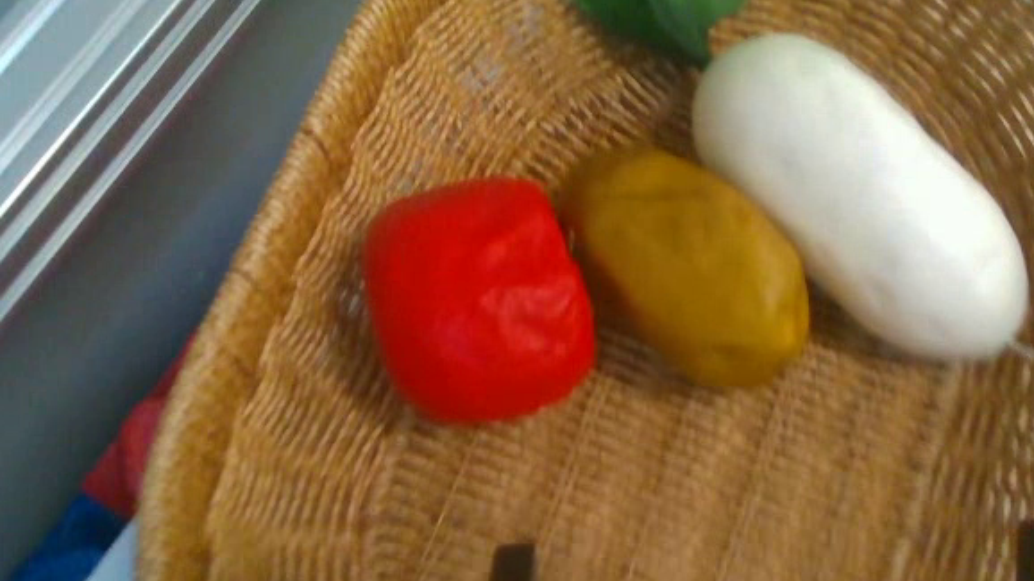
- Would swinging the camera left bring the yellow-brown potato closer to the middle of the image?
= no
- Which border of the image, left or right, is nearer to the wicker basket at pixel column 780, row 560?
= right
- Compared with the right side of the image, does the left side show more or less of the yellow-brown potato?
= less
